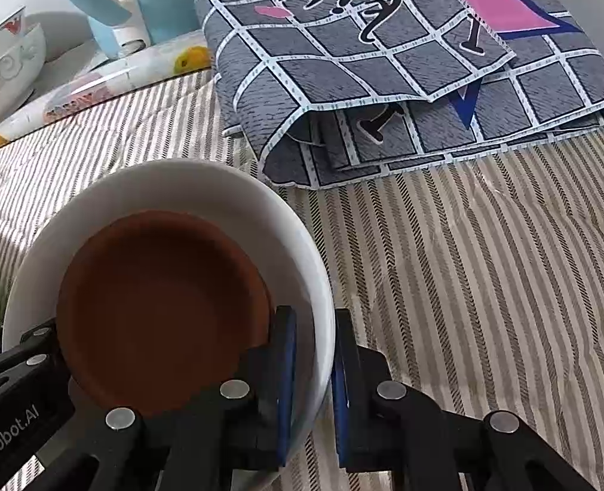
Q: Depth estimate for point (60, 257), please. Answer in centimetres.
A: 12.5
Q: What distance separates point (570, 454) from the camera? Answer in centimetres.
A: 11.3
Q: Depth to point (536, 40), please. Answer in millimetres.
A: 181
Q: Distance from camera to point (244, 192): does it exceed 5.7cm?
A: yep
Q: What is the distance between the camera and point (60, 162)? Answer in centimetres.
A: 25.7
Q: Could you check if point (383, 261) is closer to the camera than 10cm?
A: nope
